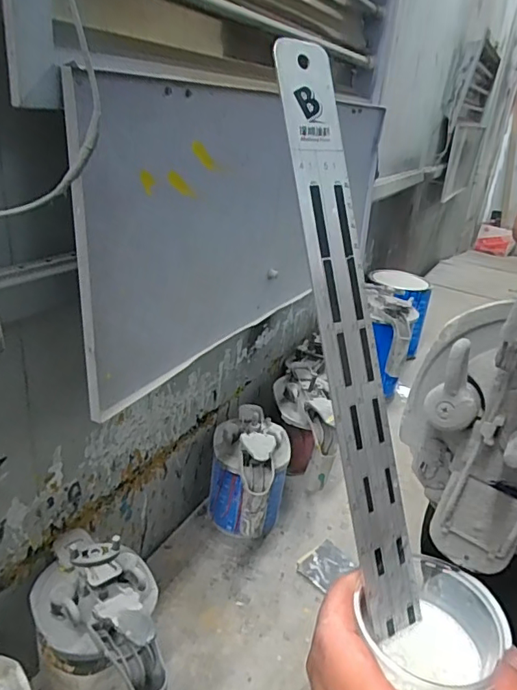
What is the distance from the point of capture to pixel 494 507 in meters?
0.229

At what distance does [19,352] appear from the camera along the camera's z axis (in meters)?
0.411

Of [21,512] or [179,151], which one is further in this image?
[21,512]

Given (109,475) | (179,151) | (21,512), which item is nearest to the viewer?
(179,151)

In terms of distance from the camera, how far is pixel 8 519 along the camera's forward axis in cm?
45.1

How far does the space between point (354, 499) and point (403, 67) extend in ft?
3.465

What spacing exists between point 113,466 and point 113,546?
4.51 inches

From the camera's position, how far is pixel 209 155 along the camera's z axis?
0.449m

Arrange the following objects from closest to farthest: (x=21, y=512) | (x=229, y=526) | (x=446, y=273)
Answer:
1. (x=21, y=512)
2. (x=229, y=526)
3. (x=446, y=273)

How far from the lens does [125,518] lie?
614mm

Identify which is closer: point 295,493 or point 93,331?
point 93,331

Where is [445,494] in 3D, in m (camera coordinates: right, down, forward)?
(0.089, 0.071, 0.241)

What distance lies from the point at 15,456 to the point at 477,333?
383 millimetres

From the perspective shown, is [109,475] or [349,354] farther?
[109,475]

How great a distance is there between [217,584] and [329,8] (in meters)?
0.738

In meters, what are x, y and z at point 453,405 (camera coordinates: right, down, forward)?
(0.087, 0.027, 0.226)

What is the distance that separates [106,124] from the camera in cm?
34.3

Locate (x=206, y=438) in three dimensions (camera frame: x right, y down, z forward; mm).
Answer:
(-76, 135, 735)

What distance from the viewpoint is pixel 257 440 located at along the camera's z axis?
639 millimetres

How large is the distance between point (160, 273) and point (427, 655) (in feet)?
1.102

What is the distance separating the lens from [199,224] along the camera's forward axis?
0.473 m

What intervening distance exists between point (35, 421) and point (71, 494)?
0.110 m

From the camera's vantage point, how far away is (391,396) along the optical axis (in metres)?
1.079
